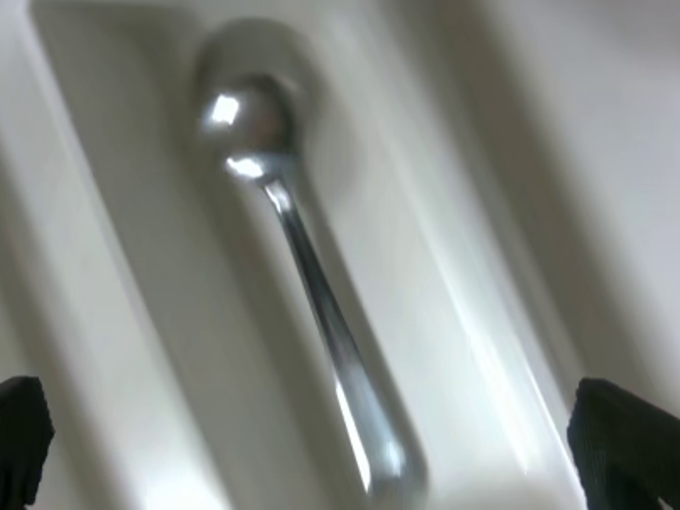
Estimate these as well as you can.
Operator: fingertips to the spoon, forward component along the gripper's pointing direction only, in centimeters? Leave out the unit.
Robot: 12.0
Operator: Determine the left-right offset of the spoon from the fingertips. Use centimeters.
Robot: 2.1 to the left
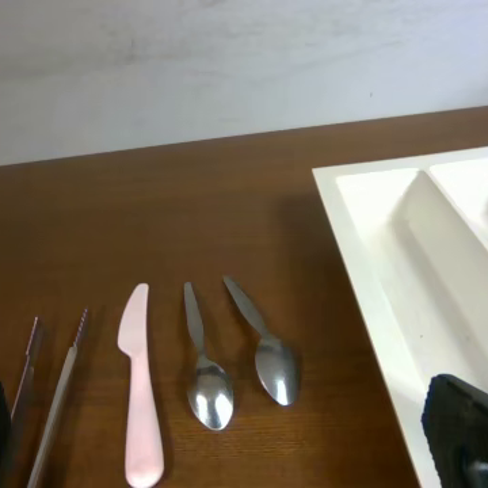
Operator: fingertips to the pink knife, forward component along the gripper's pointing direction only, in centimeters? Leave out the unit.
Robot: 10.1
Operator: Determine the left-right offset of the pink knife from the fingertips. Use centimeters.
Robot: 4.2 to the left
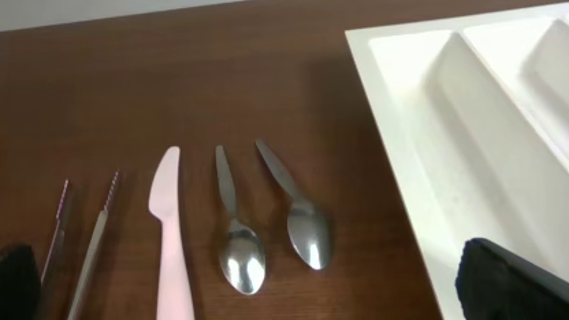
Operator: fingertips to the small spoon near <242, 256>, forward component along the gripper's pointing direction only, in centimeters? Leave out the unit.
Robot: 13.1
Operator: Determine the left-right offset of the utensil near <307, 218> from the fingertips. Use centimeters.
Robot: 3.6 to the right
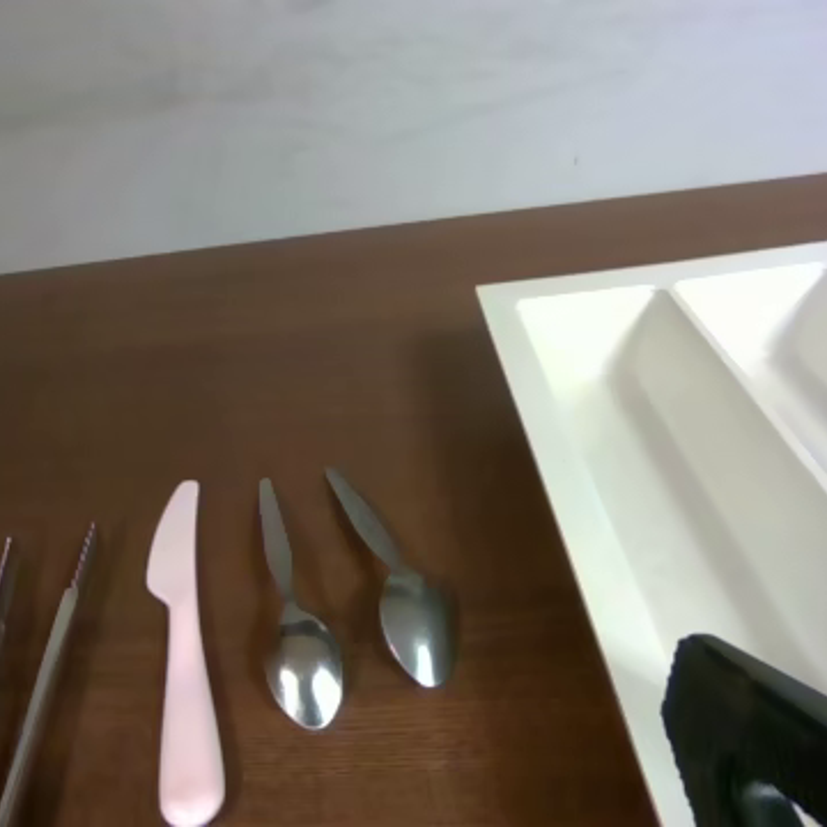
Operator: fingertips to the small spoon near <304, 665>, forward component along the gripper's pointing direction only, in centimeters? Leave out the unit.
Robot: 13.1
Operator: Determine the left-right offset of the small spoon near <304, 665> from the fingertips. Use centimeters.
Robot: 0.5 to the left
